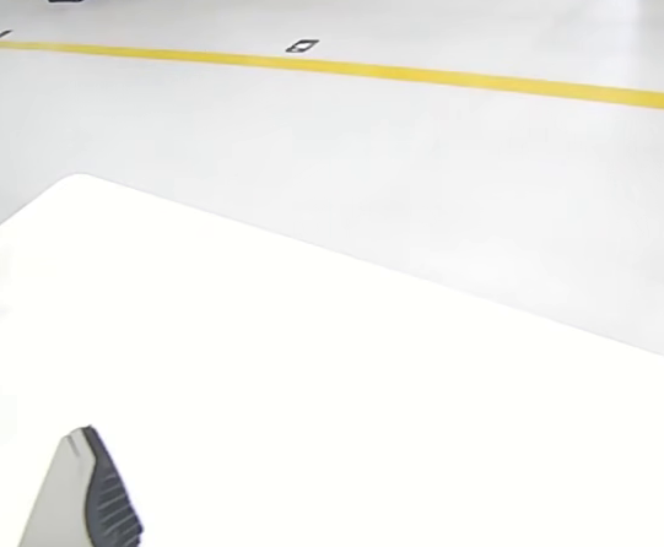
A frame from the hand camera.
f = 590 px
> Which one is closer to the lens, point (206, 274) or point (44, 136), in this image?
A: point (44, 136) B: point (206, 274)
B
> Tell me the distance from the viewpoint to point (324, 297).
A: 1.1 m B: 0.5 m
B
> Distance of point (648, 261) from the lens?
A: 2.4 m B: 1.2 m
B
